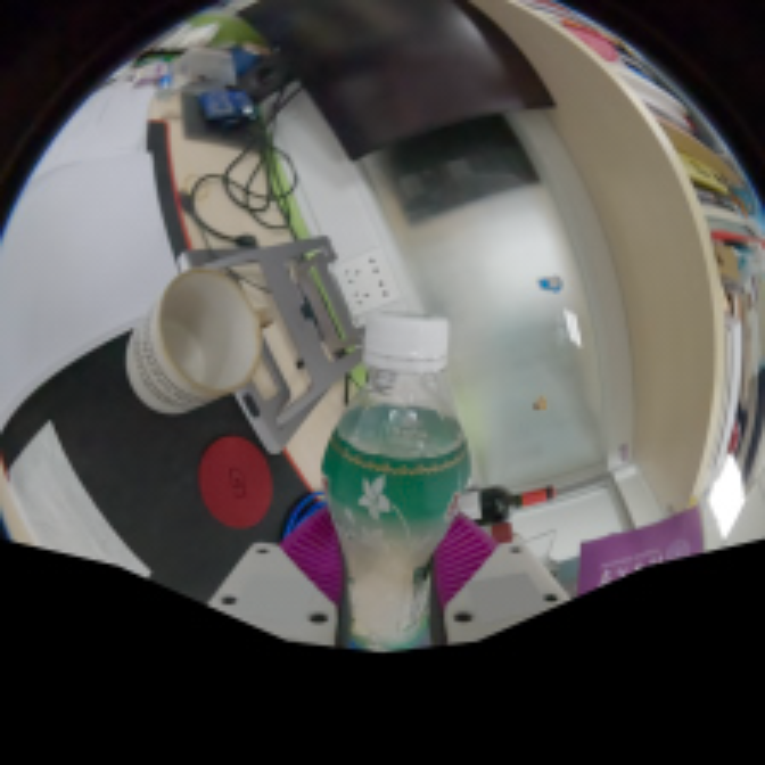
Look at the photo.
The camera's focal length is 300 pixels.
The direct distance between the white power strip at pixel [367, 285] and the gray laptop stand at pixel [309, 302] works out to 3.6 inches.
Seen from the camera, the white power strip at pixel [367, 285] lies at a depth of 16.8 inches.
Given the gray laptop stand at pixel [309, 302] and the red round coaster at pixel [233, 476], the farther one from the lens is the gray laptop stand.
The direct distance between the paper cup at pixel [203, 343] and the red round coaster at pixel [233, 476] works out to 4.8 inches.
